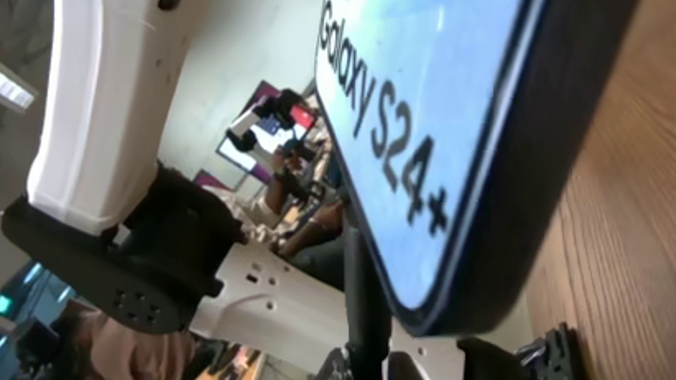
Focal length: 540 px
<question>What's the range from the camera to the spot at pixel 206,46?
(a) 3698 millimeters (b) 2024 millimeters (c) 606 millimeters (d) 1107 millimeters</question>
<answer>(a)</answer>
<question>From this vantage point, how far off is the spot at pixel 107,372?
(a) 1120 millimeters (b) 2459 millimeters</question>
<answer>(b)</answer>
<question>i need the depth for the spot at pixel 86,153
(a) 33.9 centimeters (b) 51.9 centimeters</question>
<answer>(a)</answer>
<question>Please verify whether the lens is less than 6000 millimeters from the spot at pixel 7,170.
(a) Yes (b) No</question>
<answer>(a)</answer>
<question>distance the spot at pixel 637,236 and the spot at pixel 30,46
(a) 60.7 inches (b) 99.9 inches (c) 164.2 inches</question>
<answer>(c)</answer>
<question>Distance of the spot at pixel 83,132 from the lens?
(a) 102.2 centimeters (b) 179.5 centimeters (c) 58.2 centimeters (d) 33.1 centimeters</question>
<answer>(d)</answer>
